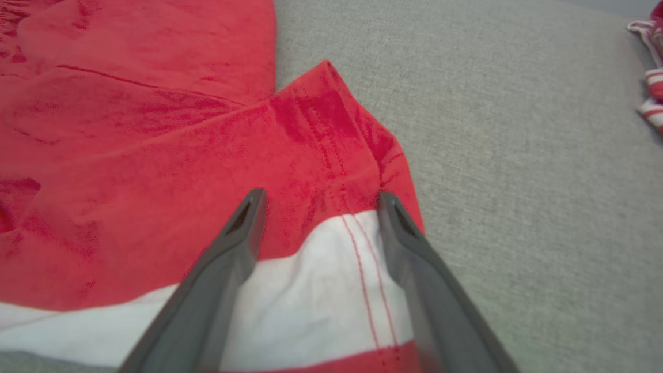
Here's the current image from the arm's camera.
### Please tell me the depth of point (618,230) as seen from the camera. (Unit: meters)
0.123

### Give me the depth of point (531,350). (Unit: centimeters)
10.0

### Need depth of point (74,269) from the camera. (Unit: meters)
0.104

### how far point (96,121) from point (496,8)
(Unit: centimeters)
28.9

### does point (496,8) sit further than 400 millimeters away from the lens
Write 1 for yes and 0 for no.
0

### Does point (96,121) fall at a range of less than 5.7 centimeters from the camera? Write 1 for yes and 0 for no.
0

